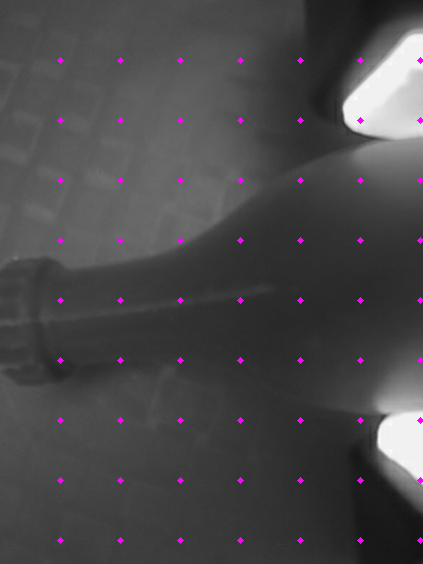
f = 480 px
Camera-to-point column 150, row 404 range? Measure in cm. 7.5
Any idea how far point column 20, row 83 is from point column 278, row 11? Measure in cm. 4.6
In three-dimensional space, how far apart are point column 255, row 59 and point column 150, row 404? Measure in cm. 5.9
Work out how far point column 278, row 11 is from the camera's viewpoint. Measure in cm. 8.0
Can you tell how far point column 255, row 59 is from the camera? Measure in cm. 8.0
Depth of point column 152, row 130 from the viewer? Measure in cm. 8.0
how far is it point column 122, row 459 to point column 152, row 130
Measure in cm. 5.3
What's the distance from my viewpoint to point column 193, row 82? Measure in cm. 8.0
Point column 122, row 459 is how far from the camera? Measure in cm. 7.5
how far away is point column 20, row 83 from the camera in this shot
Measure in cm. 8.1
